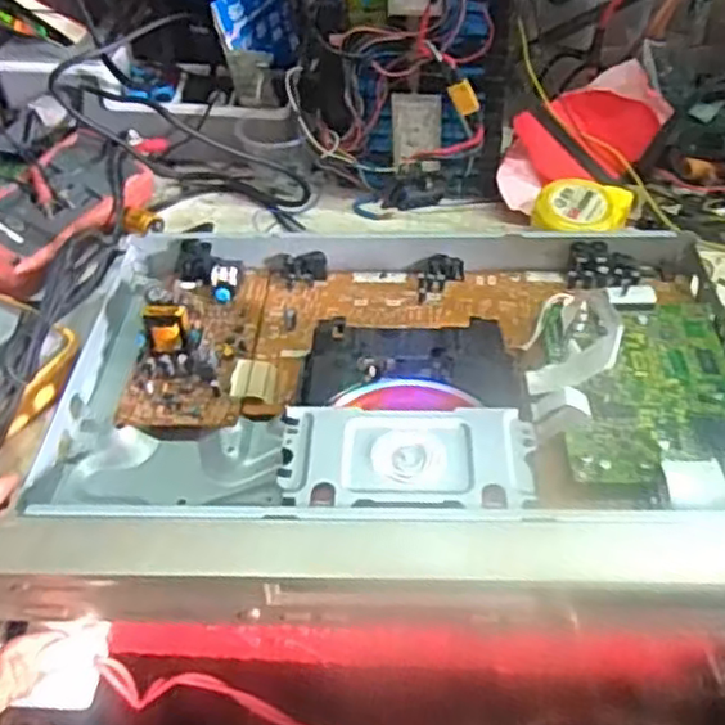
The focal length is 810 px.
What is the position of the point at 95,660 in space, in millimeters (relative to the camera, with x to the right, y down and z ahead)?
(-142, 154, 466)

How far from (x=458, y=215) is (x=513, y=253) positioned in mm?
108

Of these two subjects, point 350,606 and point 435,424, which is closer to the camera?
point 350,606

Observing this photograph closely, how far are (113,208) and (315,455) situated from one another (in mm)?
320

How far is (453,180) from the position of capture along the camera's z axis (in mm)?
686

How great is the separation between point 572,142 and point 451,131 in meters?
0.099

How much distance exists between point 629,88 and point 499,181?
0.434 feet

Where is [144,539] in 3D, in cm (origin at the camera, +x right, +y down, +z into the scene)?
(-10.9, 8.5, 42.7)

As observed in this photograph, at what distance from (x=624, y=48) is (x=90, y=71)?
0.471 m

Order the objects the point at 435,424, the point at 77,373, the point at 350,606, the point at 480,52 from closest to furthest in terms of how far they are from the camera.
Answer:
1. the point at 350,606
2. the point at 435,424
3. the point at 77,373
4. the point at 480,52

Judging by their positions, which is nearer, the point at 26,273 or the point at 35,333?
the point at 35,333

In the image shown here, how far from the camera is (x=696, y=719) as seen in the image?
2.217 feet

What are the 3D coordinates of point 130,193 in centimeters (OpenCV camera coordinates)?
(-19.5, -14.4, 67.0)

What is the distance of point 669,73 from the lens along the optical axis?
2.121ft

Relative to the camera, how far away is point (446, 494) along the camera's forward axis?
435 mm

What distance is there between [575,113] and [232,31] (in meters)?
0.293

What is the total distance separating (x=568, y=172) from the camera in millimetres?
646

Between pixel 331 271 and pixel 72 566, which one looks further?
pixel 331 271

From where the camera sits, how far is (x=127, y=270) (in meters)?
0.602

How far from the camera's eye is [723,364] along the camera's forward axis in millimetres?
510

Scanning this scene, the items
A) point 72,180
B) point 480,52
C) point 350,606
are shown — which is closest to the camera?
point 350,606

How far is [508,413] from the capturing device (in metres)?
0.466

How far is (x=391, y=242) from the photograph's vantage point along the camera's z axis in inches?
23.60
